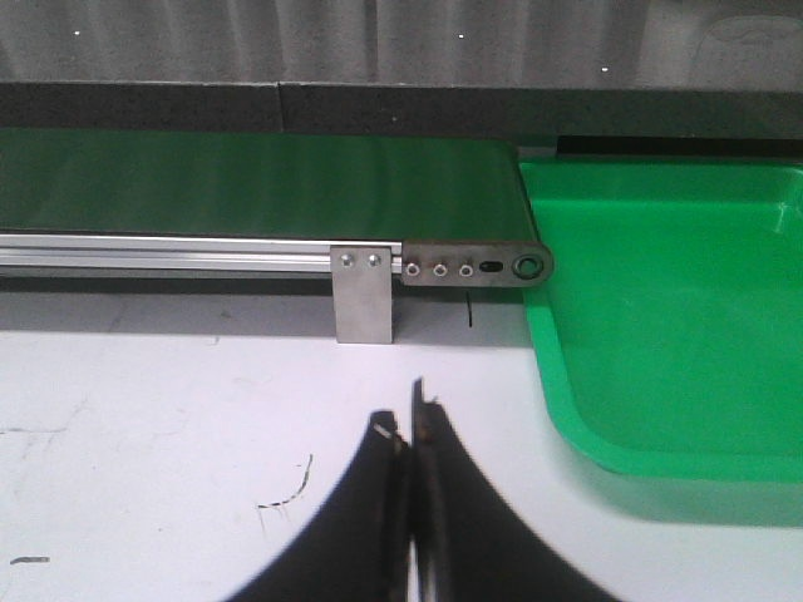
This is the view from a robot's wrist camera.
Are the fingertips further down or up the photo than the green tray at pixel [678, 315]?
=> Down
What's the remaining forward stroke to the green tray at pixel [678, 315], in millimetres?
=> 269 mm
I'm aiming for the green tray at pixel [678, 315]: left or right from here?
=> Right
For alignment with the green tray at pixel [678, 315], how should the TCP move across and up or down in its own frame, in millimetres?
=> 174 mm right and 86 mm down
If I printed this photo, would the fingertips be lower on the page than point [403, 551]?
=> No
